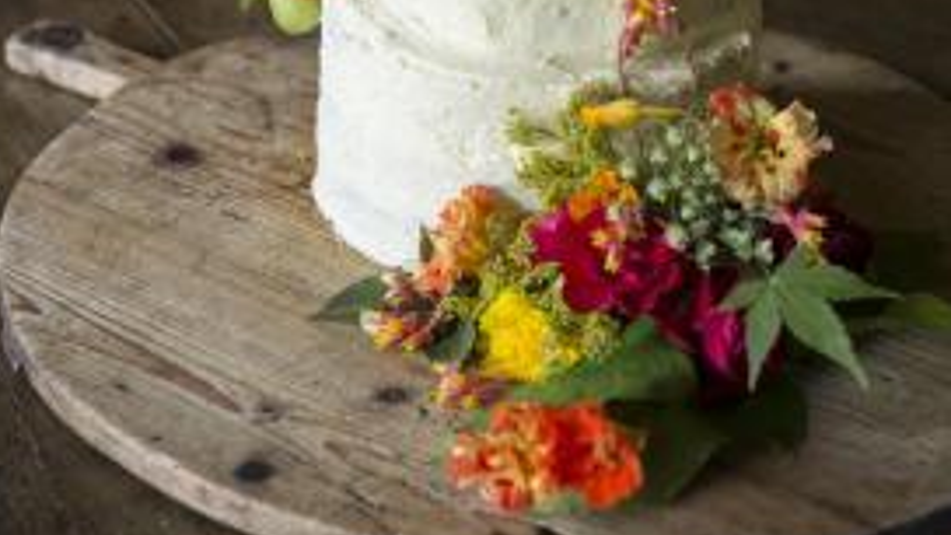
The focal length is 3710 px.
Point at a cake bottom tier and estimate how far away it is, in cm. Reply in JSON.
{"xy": [442, 120], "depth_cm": 152.5}
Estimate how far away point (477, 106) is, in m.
1.516
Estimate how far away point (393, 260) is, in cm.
157.1
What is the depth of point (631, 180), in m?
1.481
